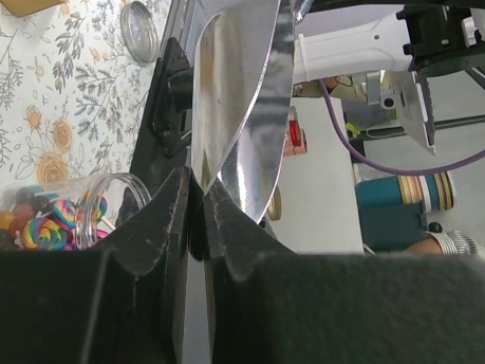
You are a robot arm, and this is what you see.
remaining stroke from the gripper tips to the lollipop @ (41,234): 47 millimeters
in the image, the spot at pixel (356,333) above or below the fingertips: below
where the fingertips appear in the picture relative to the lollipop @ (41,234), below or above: above
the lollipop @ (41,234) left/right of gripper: left
